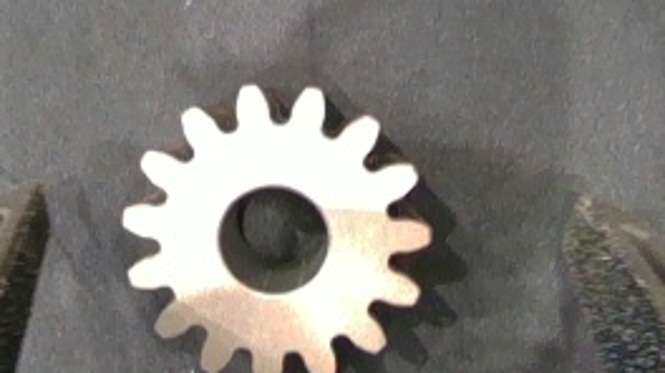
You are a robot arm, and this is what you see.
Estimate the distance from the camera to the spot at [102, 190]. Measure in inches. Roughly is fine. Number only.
5

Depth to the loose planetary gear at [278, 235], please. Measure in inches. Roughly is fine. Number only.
5

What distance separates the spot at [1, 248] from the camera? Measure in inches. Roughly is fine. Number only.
4

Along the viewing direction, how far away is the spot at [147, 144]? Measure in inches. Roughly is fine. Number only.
5

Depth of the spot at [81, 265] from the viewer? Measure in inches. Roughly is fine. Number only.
5

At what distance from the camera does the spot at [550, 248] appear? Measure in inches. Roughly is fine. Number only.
5

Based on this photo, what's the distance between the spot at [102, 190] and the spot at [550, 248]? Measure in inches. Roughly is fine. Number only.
3

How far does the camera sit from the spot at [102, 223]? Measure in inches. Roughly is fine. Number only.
5

